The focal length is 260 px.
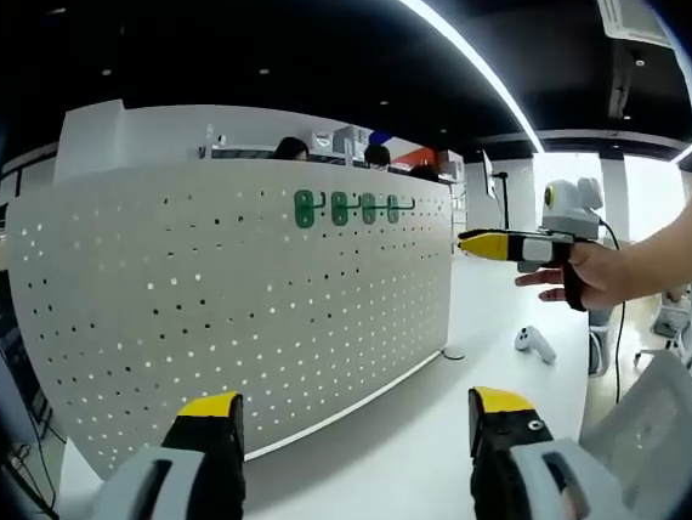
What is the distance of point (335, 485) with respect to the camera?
222 millimetres

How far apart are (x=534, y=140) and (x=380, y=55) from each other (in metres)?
3.309

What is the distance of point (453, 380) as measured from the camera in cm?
42.3

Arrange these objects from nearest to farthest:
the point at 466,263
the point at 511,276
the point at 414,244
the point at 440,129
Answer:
the point at 414,244 → the point at 511,276 → the point at 466,263 → the point at 440,129

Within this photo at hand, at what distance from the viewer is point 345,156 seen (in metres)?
2.739

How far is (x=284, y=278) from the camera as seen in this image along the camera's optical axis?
0.940 ft

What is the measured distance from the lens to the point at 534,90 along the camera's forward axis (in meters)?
2.288

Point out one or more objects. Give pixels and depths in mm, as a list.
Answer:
- pegboard (230, 305): 248 mm
- small white controller (533, 342): 449 mm
- white table (387, 463): 253 mm

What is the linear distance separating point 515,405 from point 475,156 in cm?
577.6

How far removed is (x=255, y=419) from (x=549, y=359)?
1.880 ft

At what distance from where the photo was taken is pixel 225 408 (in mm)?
83

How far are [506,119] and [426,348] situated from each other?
15.330 ft

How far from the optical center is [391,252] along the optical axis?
0.395m

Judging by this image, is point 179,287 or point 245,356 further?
point 245,356

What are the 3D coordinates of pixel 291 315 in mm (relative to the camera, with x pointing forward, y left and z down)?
(295, 64, 65)

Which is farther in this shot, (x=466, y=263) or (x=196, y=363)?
(x=466, y=263)

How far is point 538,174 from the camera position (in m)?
4.060

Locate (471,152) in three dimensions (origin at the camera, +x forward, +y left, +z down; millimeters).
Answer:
(4674, -2645, -2335)
